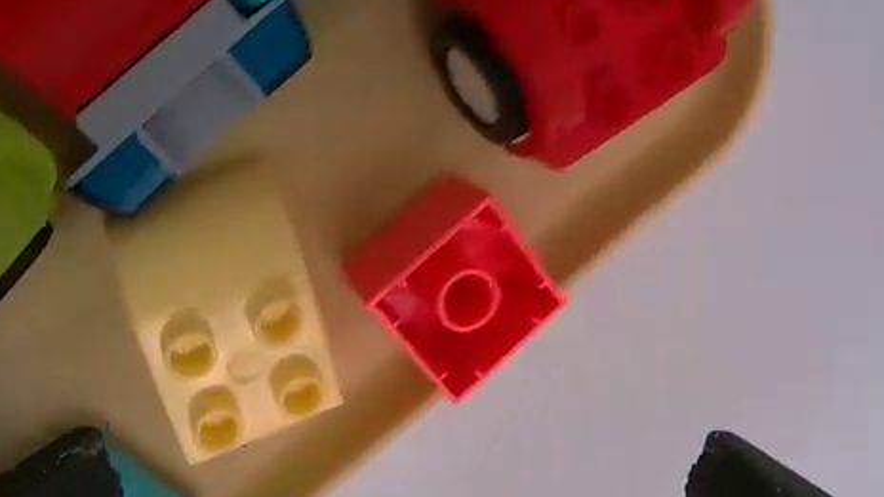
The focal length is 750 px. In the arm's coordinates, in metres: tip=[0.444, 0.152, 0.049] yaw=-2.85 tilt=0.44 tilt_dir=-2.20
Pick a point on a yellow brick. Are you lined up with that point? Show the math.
Yellow brick: pixel (229, 309)
Where the gripper would land: (308, 338)
Error right in the image ≈ -0.014 m
Error up in the image ≈ 0.007 m
Image right, in the arm's axes = (cos(yaw), sin(yaw)) = (cos(-2.85), sin(-2.85)) = (-0.958, -0.287)
Image up, in the arm's axes = (-sin(yaw), cos(yaw)) = (0.287, -0.958)
Move = error right × image right + error up × image up = -0.014 × (-0.958, -0.287) + 0.007 × (0.287, -0.958) = (0.015, -0.003) m
Goal = tip + move = (0.444, 0.152) + (0.015, -0.003) = (0.459, 0.149) m
Distance to move = √(0.015² + (-0.003)²) = 0.015 m
Lined up (within 0.02 m)? 0.015 < 0.02, so yes
